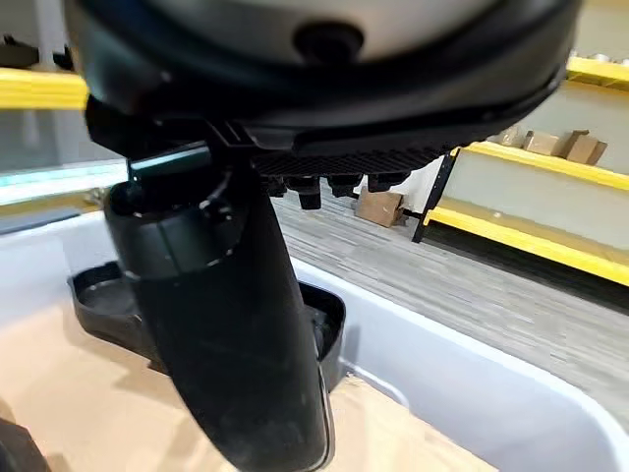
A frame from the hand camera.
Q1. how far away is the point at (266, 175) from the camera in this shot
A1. 6.8 centimeters

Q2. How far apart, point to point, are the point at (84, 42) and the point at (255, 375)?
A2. 7.1 centimeters

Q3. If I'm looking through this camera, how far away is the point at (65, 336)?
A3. 28.9 centimeters

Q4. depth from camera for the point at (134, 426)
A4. 21.8 centimeters

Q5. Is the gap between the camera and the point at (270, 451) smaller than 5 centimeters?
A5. no

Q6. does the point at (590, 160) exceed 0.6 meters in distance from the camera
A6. yes

